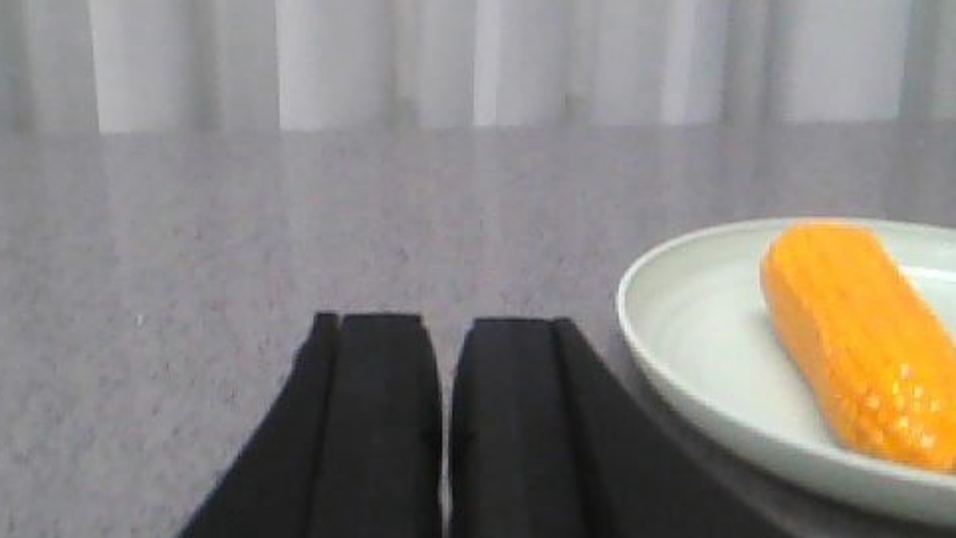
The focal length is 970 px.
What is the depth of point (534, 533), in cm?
8.1
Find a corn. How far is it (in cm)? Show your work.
Position in the image: (877, 362)
Edges: (811, 386), (935, 316)
Size in pixels = √((935 − 811)² + (386 − 316)²) = 142 px
Actual size ≈ 4.6 cm
Depth = focal length × actual size ÷ size in pixels = 970 × 4.6 ÷ 142 = 31.4 cm
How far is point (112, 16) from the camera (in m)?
0.700
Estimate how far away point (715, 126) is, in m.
0.731
